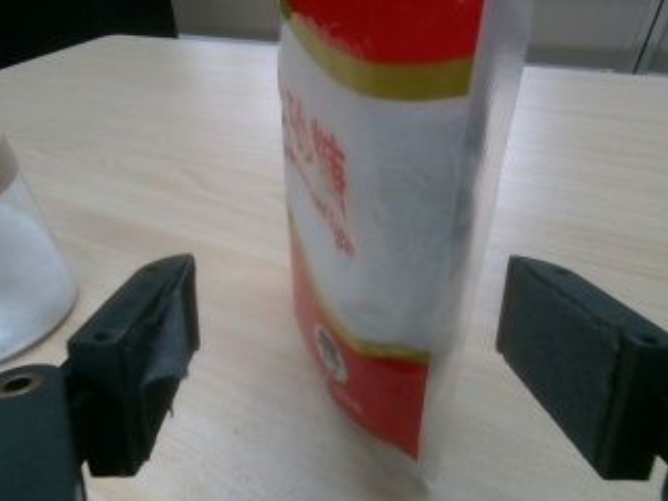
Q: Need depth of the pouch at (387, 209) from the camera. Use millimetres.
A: 101 mm
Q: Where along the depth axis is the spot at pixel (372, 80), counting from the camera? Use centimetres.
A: 8.4 cm
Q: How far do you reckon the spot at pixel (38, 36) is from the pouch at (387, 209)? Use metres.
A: 1.233 m
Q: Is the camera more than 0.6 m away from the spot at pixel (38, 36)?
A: yes
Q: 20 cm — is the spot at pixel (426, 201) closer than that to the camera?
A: yes
